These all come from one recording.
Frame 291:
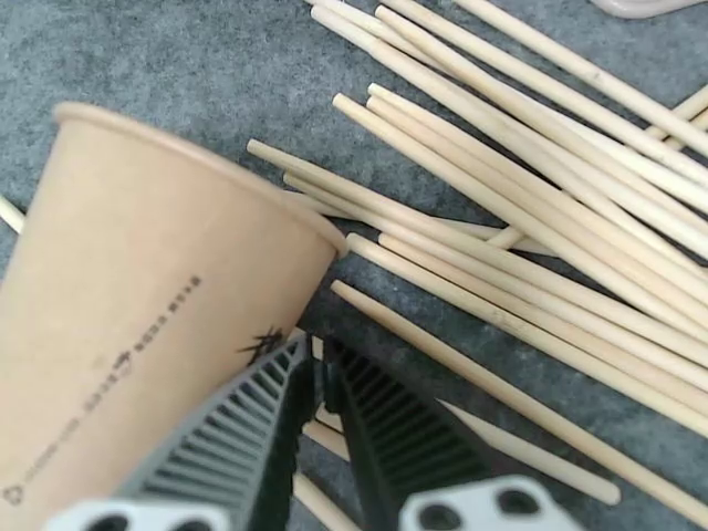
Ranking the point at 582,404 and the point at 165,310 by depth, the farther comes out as the point at 582,404.
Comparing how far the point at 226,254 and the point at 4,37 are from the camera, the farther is the point at 4,37.
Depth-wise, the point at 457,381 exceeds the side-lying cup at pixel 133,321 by 49 mm.
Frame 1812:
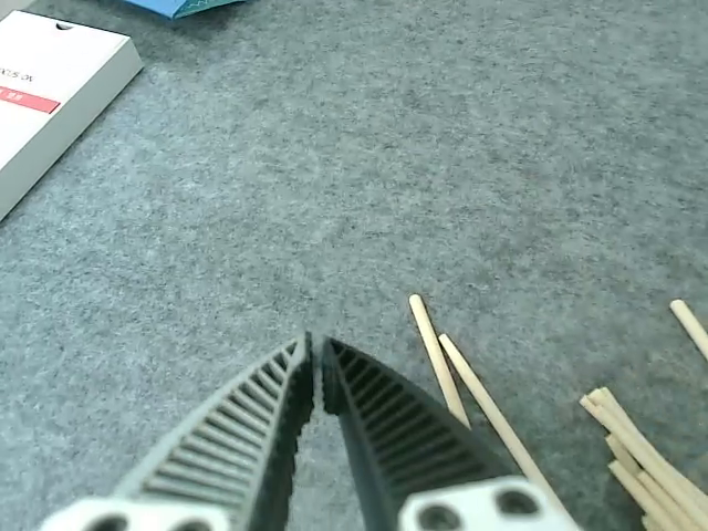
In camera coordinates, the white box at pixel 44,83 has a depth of 295 mm.
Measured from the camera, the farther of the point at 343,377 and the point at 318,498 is the point at 318,498.
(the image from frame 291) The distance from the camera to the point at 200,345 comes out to 105 mm.
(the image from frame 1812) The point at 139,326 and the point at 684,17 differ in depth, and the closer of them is the point at 139,326.
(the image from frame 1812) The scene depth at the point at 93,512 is 71 mm.
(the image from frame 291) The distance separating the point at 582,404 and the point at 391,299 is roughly 62 mm.
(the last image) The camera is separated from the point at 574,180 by 258 mm.
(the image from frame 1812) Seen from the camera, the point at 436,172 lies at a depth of 268 mm.
